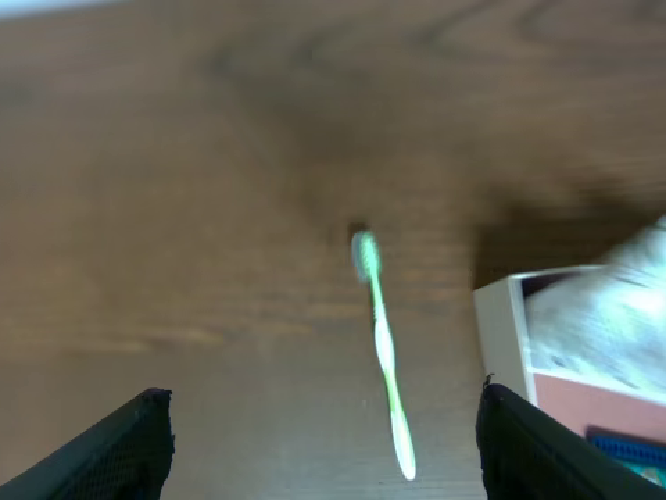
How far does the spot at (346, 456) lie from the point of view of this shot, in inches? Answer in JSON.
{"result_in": 13.7}
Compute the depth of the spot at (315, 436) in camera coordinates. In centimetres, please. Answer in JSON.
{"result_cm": 35.1}
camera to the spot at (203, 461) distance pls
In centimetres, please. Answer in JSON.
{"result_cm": 34.9}
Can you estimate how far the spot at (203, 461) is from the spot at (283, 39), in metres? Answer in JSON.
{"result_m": 0.378}
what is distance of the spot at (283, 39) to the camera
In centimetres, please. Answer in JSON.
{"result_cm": 42.4}
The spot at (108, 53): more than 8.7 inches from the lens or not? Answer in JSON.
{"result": true}
